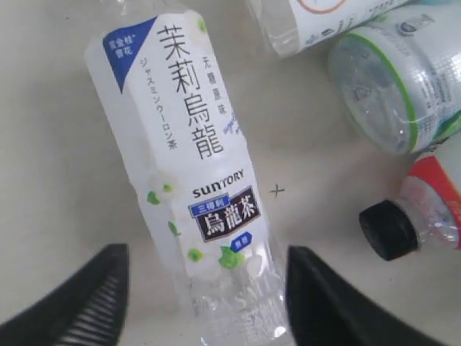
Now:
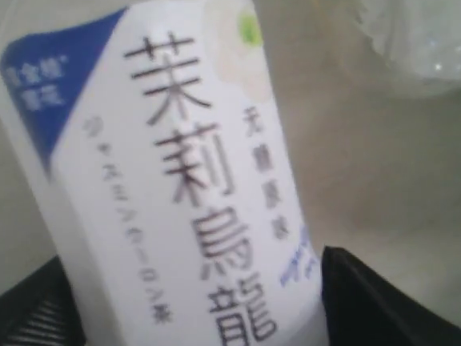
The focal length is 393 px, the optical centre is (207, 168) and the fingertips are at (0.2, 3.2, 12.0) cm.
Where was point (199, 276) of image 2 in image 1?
[188, 124]
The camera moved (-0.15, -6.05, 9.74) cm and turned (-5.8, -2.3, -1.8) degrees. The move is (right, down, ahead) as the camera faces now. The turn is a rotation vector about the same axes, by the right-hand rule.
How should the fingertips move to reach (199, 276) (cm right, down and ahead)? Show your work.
Same point in image 1: (188, 124)
Lens distortion: small
Without the rotation = (188, 124) rotated by (5.8, 2.3, 1.8) degrees = (206, 83)
Disparity in y = 83 - 276 = -193 px
Pixels from centre = 83 - 168 = -85 px
Depth = (focal length · move down - pixels from centre · move ahead) / disparity = (393 · (-6.05) - (-85) · 9.74) / (-193) = (-2377.65 - (-827.9)) / (-193) = -1549.75 / (-193) = 8.0 cm
Right of the camera = (x - centre x) · depth / focal length = (199 - 207) · 8.0 / 393 = -0.2 cm
Down from the camera = (y - centre y) · depth / focal length = (276 - 168) · 8.0 / 393 = 2.2 cm
Offset = (right, down, depth) - fingertips = (-0.2, 2.2, 8.0) - (0.2, 3.2, 12.0) = (-0.4, -1.0, -4.0) cm
Would the fingertips close on that exact spot? no
